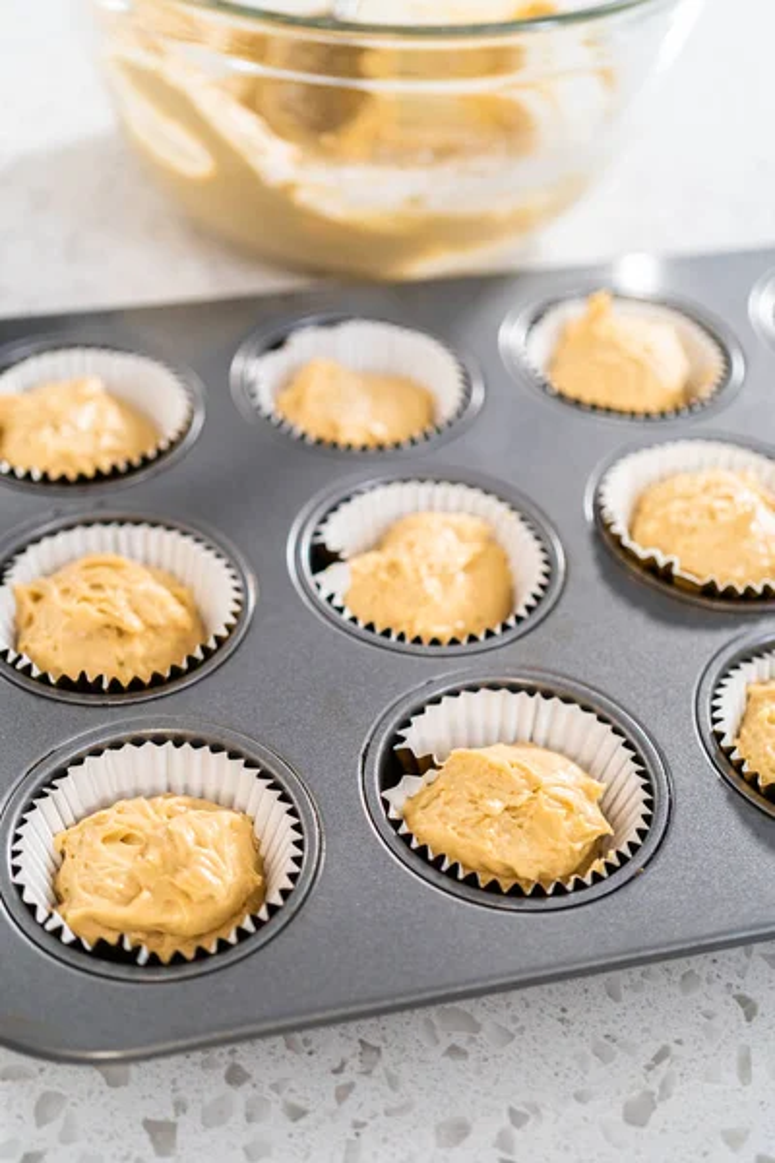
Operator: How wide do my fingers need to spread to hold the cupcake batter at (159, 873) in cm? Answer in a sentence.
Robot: Width-wise, the cupcake batter at (159, 873) comes in at 4.9 centimetres.
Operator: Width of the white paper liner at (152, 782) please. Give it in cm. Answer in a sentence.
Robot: The white paper liner at (152, 782) measures 6.9 centimetres across.
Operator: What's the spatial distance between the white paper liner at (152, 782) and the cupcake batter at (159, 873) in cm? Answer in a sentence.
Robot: A straight line from the white paper liner at (152, 782) to the cupcake batter at (159, 873) would be 3.3 centimetres long.
